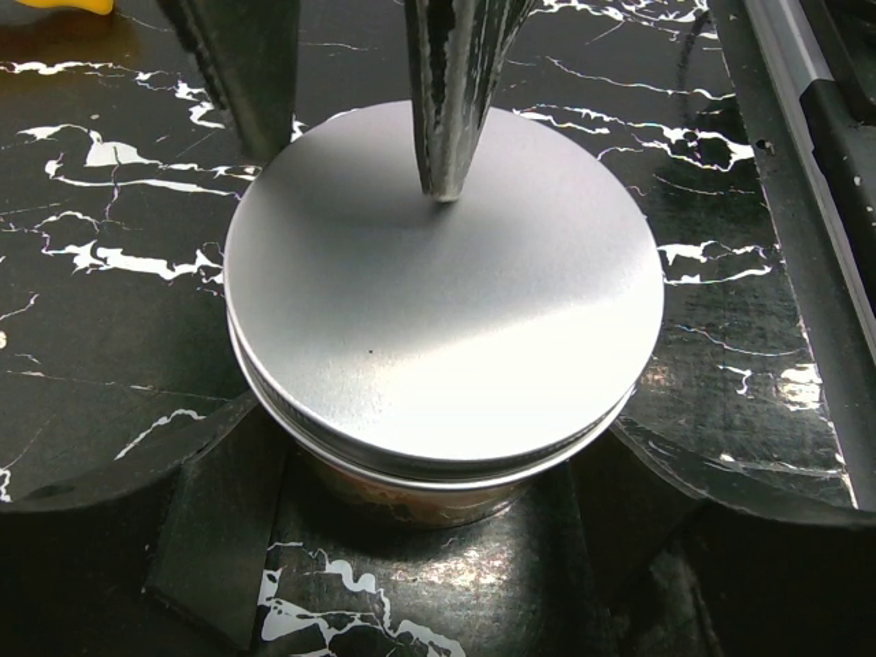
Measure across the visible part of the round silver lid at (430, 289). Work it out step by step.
Physical size ≈ 7.8 cm
Opposite edges: (226, 289), (661, 289)
Size in pixels = 661 - 226 = 435 px
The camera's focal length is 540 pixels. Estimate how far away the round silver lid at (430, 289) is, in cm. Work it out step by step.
Distance from the camera = focal length · physical size / size in pixels = 540 · 7.8 / 435 = 9.7 cm
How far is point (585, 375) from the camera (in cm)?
8.9
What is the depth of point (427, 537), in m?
0.14
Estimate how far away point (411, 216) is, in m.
0.10
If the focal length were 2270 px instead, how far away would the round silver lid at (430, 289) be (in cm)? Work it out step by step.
Distance from the camera = focal length · physical size / size in pixels = 2270 · 7.8 / 435 = 40.7 cm
